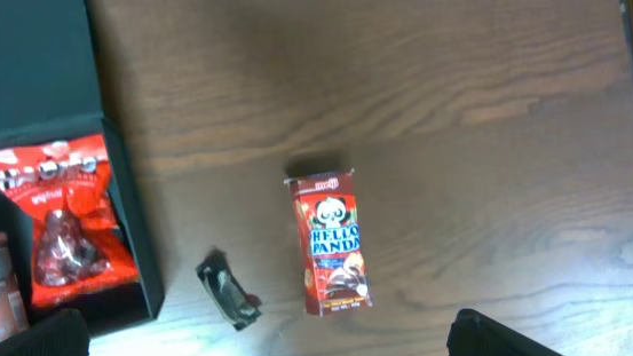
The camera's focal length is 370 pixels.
<question>If this photo were printed and then turned round through a full circle, which side would the lid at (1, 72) be on, left or right?
A. left
B. right</question>
<answer>A.</answer>
<question>Suppose a fan blew on the lid from the side that faces away from the centre of the picture. Which way would it get pushed, left or right?
A. left
B. right</question>
<answer>B.</answer>
